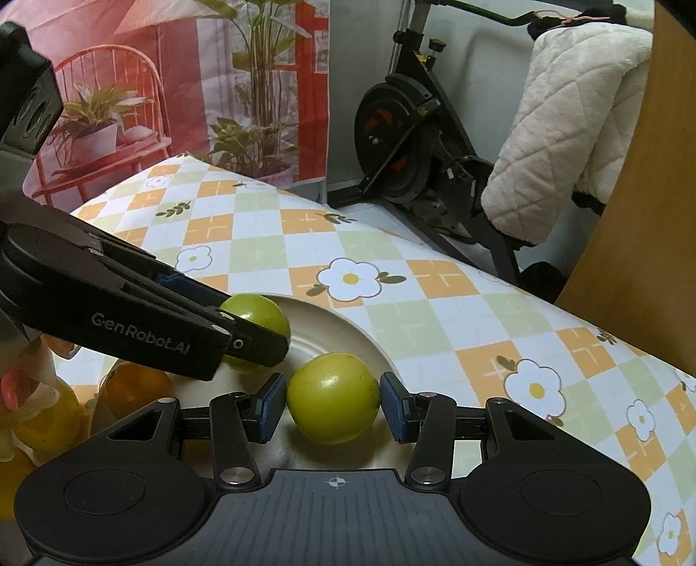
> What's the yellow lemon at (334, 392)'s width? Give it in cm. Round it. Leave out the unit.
4
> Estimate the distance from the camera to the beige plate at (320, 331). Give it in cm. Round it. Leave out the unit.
22
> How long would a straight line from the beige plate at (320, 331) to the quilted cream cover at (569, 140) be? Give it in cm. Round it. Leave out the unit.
51
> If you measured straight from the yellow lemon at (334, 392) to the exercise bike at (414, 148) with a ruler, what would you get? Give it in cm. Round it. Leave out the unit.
105
